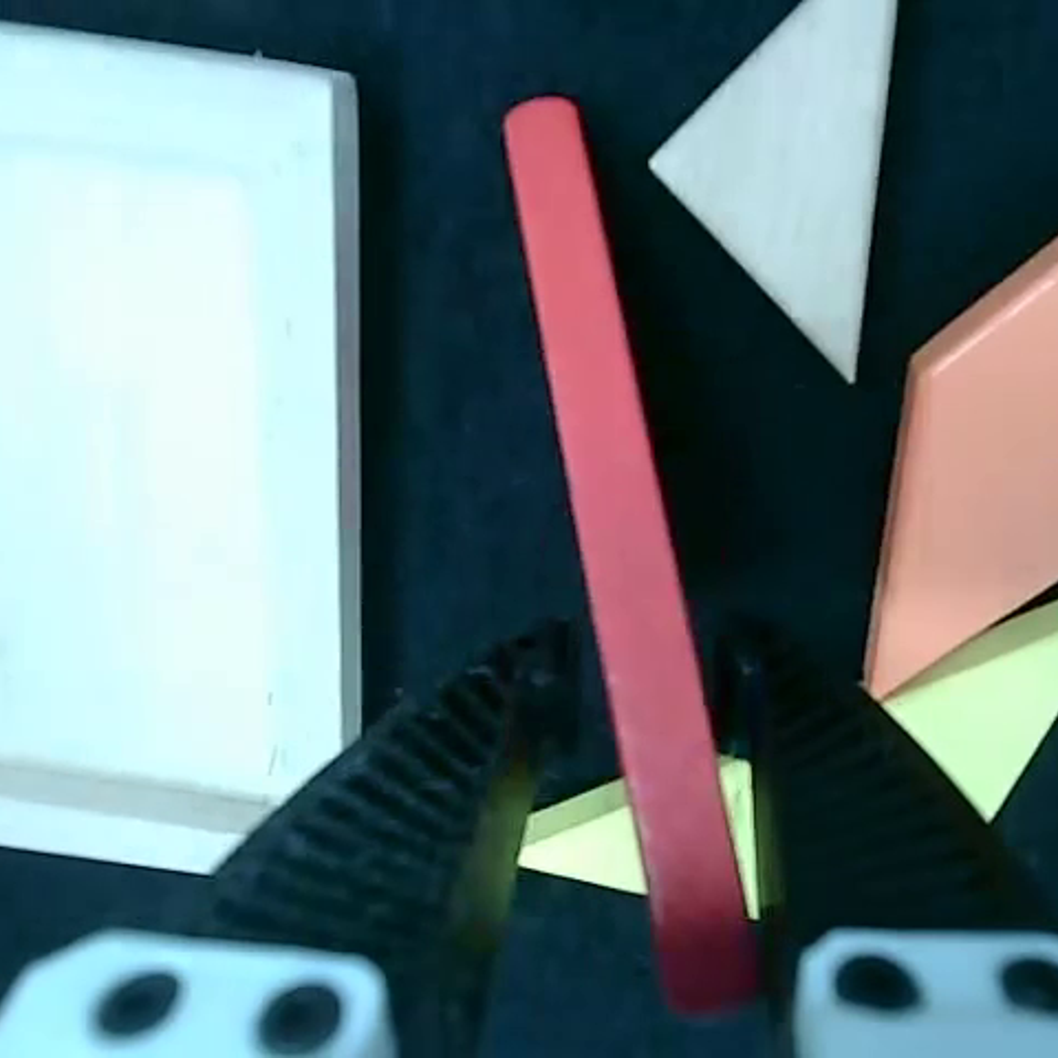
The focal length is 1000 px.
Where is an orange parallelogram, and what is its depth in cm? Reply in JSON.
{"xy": [1023, 428], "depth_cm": 12.4}
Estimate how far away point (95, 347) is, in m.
0.13
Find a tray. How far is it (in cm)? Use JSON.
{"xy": [142, 419], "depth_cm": 13.4}
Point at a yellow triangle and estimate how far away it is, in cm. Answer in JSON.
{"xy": [984, 726], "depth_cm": 14.5}
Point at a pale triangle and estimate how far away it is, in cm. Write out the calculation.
Location: (792, 166)
Edges: (650, 166), (875, 192)
Size in the image = sqrt((875 - 650)^2 + (192 - 166)^2) = 226 px
Physical size ≈ 2.5 cm
Distance = focal length * physical size / size in the image = 1000 * 2.5 / 226 = 11.1 cm
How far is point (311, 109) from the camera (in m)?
0.11
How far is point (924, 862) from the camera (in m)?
0.09
